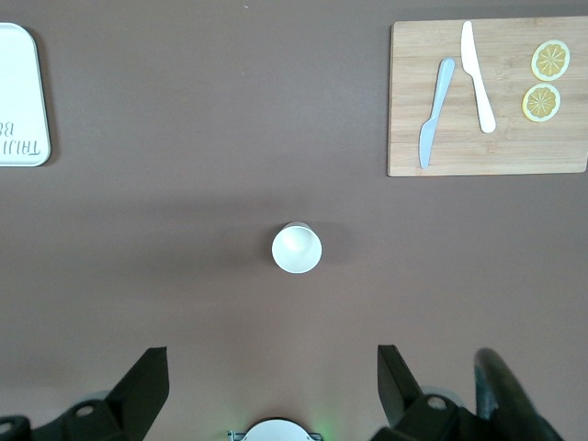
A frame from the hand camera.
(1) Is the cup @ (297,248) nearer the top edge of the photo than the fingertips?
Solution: yes
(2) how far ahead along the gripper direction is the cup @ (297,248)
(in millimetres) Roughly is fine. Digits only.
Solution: 407
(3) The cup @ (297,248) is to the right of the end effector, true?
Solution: yes
